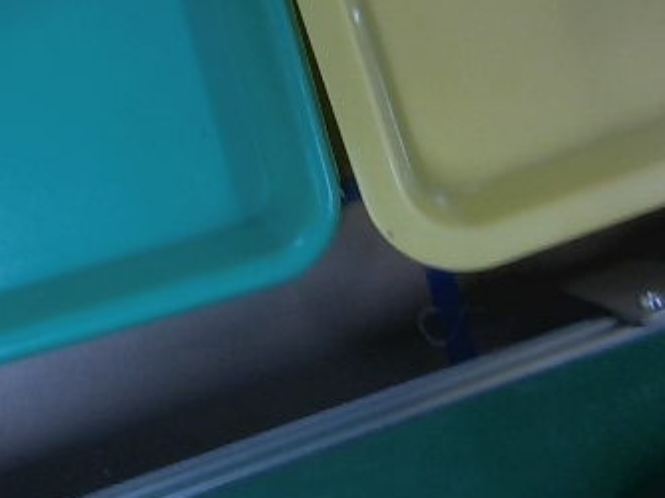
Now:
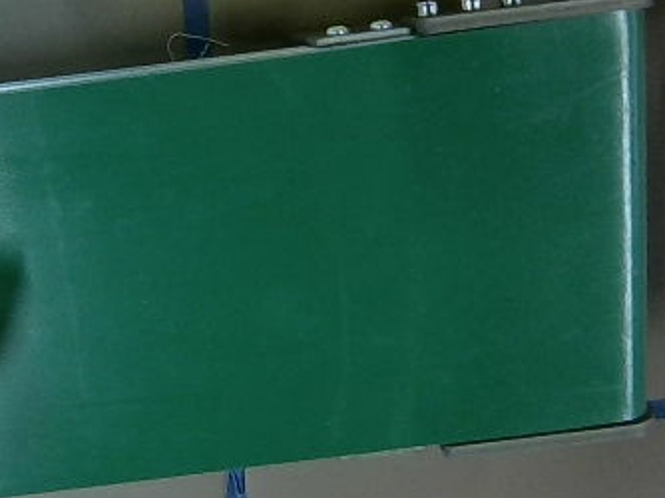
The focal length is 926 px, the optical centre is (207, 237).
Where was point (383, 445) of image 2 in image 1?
out of view
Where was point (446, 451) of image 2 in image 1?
out of view
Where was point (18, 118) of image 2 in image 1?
[337, 476]
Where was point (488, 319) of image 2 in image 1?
out of view
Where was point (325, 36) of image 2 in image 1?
[642, 314]
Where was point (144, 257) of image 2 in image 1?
out of view
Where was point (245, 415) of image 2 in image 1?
out of view
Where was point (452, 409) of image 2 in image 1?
out of view
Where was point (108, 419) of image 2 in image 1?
out of view
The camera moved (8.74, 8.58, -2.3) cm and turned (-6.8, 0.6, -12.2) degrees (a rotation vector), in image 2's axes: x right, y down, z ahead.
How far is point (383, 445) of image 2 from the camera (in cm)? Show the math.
Match in image 1: out of view, so can't triangulate
Depth by eye ≈ 34.3 cm
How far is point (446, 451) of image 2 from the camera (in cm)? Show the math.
Match in image 1: out of view, so can't triangulate
Depth by eye ≈ 34.6 cm
